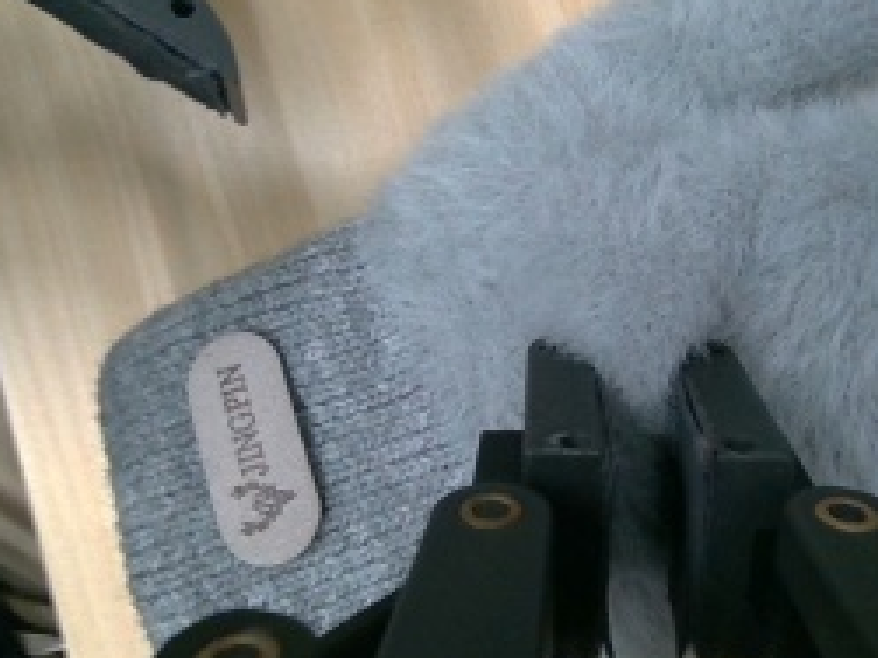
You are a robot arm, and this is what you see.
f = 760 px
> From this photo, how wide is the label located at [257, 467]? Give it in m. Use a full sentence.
To grasp the label located at [257, 467], the gripper must open about 0.014 meters.
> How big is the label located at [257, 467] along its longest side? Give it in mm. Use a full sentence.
At full length, the label located at [257, 467] measures close to 32 millimeters.
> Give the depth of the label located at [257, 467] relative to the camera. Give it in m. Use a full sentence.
The camera sees the label located at [257, 467] at a depth of 0.100 meters.
